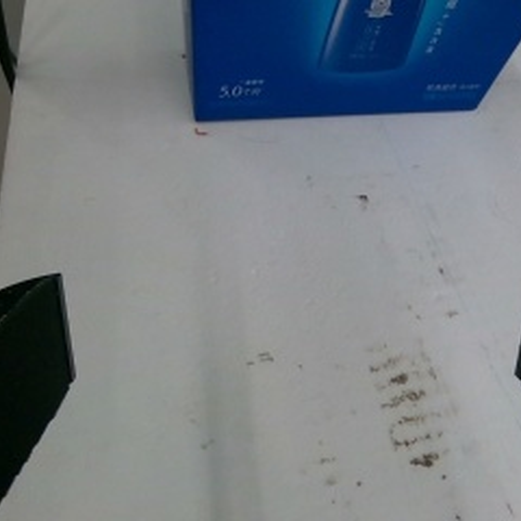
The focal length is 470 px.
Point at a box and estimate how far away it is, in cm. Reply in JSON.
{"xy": [291, 59], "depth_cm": 33.7}
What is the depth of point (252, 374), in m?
0.28
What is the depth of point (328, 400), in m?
0.27
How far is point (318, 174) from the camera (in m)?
0.36
